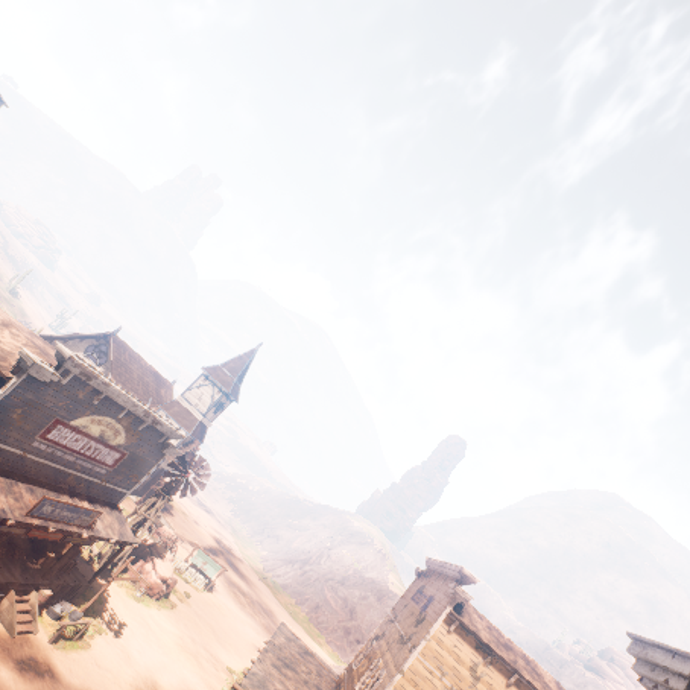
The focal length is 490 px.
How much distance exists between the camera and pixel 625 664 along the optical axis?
7188 centimetres

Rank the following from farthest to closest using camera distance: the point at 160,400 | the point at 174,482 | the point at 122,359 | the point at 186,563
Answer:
the point at 160,400, the point at 122,359, the point at 186,563, the point at 174,482

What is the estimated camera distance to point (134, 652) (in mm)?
21531

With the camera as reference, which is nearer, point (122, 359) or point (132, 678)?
point (132, 678)

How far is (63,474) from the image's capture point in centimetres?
1961

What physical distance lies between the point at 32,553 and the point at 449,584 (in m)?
18.2

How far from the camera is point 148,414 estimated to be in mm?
21270

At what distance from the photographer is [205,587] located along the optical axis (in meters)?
38.0

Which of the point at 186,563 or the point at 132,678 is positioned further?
the point at 186,563

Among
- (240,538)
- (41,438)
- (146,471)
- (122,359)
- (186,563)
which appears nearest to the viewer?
(41,438)

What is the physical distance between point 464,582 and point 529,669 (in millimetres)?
4155

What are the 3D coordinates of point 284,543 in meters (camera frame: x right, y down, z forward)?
(-9.67, 32.22, 74.77)

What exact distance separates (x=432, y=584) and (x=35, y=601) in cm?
1756

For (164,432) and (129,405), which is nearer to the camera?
(129,405)

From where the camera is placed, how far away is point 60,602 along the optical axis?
2035 centimetres

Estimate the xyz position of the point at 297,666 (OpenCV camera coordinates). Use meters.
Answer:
(-2.54, 17.00, 23.73)

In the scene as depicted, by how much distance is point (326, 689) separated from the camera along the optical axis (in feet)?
76.1

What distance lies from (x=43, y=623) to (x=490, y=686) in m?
18.0

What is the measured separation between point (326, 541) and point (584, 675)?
44.7 metres

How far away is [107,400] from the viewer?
19.4 metres

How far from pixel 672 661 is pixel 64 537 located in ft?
66.9

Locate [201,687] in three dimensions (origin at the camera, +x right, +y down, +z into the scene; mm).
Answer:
(-7445, 17796, 23217)

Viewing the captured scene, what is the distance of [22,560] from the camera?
63.7ft
